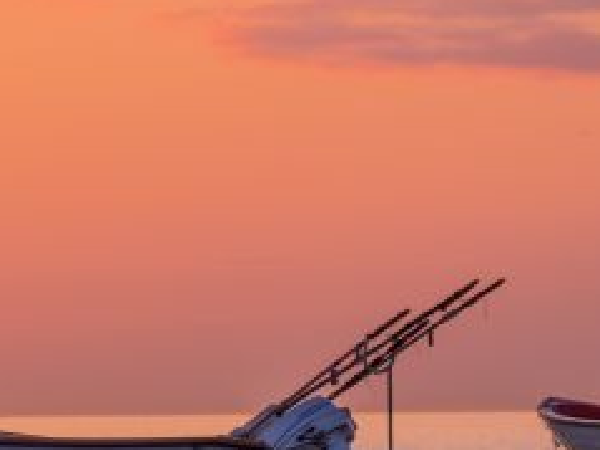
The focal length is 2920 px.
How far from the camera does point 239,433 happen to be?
58013mm

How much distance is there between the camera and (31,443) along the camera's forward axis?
181ft

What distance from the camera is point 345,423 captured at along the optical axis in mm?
53962

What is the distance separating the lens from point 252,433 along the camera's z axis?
56319 mm
